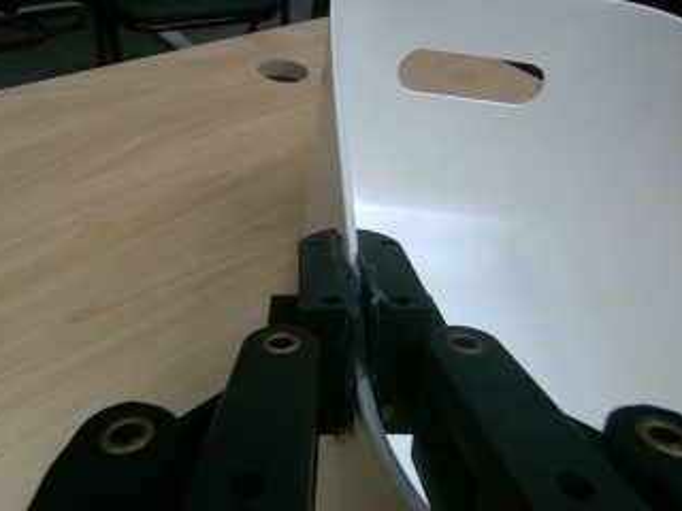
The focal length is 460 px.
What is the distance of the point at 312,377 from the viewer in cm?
6.5

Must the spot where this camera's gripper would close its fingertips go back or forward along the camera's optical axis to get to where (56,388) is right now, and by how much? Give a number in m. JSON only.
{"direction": "forward", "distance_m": 0.092}

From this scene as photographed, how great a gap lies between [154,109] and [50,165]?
10.0cm

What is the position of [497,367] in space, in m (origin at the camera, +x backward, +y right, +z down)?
(-0.069, 0.022, 0.016)

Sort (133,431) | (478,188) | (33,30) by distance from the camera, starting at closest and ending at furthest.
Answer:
(133,431) < (478,188) < (33,30)

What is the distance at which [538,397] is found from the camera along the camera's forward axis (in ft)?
0.205

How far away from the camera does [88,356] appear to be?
219mm

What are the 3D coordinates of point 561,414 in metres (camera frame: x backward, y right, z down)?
(-0.059, 0.027, 0.020)

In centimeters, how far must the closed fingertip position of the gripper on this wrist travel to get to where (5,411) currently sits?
18.3

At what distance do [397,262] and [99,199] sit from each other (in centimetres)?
26.7

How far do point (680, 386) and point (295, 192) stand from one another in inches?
9.53

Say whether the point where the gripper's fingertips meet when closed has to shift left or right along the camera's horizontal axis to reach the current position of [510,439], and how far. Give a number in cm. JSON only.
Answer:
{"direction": "right", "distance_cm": 2.0}

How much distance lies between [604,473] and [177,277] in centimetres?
24.4

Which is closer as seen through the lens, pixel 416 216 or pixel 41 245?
pixel 41 245

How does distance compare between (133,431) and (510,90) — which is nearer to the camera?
(133,431)

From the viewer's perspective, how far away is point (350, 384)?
0.265 feet

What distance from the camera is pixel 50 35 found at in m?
1.611

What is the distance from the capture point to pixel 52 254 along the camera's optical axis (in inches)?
10.12

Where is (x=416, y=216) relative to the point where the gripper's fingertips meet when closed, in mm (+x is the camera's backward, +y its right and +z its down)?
(-200, 50, -34)

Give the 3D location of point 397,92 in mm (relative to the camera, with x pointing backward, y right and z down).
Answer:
(-265, 31, -92)

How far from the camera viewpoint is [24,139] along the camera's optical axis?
32.1 cm

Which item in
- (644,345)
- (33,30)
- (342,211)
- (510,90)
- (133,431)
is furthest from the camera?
(33,30)

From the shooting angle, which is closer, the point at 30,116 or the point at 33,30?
the point at 30,116

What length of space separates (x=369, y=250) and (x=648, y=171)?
22.9cm

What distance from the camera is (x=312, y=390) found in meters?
0.062

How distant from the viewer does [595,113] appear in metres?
0.272

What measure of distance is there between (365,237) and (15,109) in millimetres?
372
